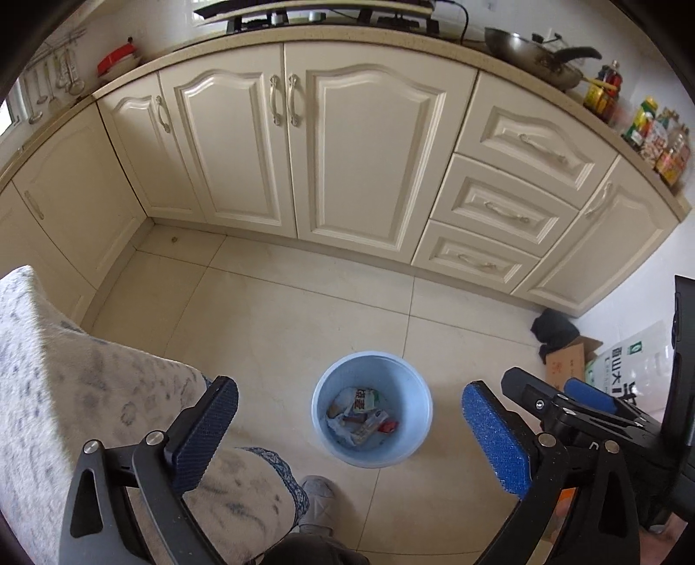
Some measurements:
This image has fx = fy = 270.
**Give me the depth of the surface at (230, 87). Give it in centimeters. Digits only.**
50.0

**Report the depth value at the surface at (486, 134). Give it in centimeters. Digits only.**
49.6

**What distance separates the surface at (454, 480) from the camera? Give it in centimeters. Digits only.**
69.9

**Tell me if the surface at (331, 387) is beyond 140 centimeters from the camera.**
No

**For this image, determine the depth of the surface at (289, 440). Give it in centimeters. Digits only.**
73.8

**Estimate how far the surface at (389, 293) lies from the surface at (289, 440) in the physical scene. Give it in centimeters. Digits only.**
60.8

